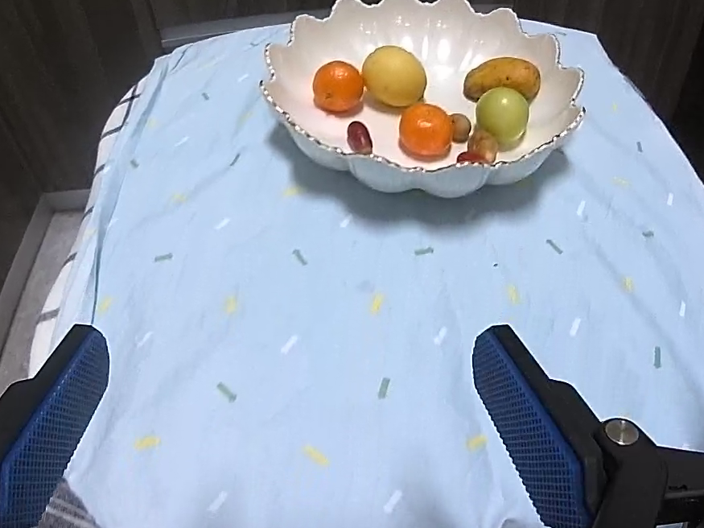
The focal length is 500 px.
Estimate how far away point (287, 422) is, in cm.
26.9
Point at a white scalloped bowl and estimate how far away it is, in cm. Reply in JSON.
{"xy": [446, 34], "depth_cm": 49.4}
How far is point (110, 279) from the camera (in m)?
0.35
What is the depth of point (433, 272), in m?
0.34
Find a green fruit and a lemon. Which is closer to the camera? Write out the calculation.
Green fruit: at (504, 110), depth ≈ 38.4 cm
Lemon: at (392, 70), depth ≈ 42.7 cm
Comparison: 38.4 < 42.7
Closer: green fruit
